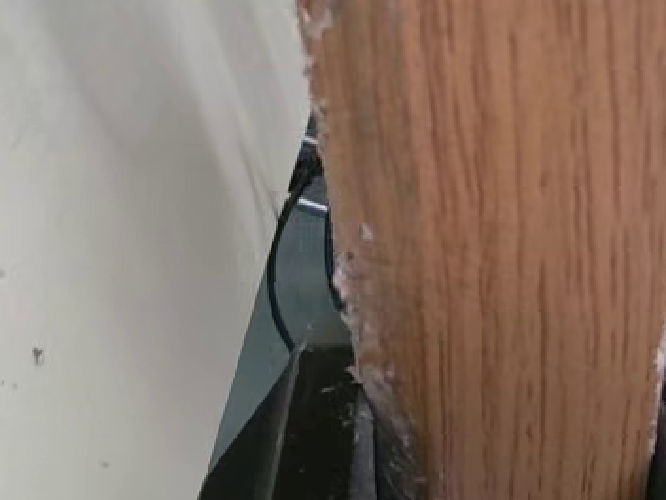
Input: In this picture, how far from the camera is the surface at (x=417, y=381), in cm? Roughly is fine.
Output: 6 cm
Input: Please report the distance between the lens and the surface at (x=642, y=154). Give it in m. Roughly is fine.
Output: 0.05 m
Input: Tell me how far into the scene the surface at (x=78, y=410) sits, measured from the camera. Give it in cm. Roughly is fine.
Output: 23 cm
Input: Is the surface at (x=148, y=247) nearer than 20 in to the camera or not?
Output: Yes
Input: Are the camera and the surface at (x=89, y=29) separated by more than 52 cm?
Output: No
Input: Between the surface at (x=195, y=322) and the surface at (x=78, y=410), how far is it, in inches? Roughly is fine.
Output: 3 in
